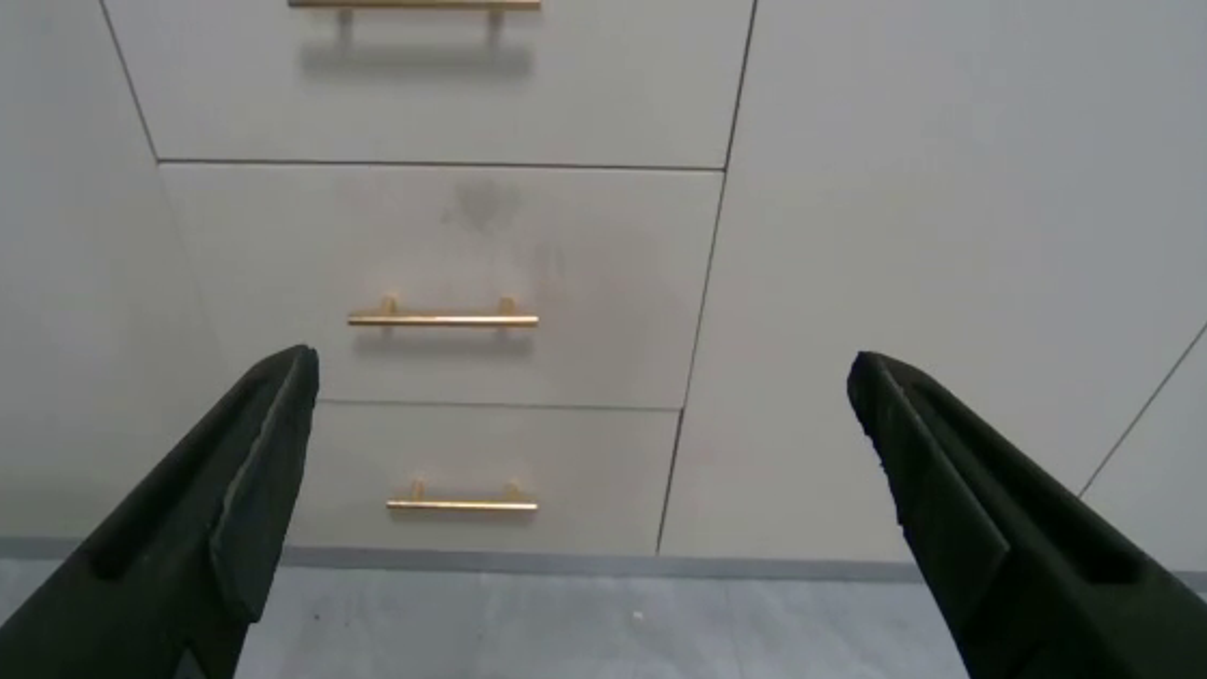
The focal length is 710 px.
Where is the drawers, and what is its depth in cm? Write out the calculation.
Pixel: (445, 257)
Edges: (201, 282), (699, 291)
Apparent size = sqrt((699 - 201)**2 + (291 - 282)**2) = 498 px
Physical size ~ 38.8 cm
Distance = focal length * physical size / apparent size = 710 * 38.8 / 498 = 55.3 cm
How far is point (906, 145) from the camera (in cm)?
47.3
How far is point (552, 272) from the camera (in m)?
0.535
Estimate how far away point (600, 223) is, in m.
0.509
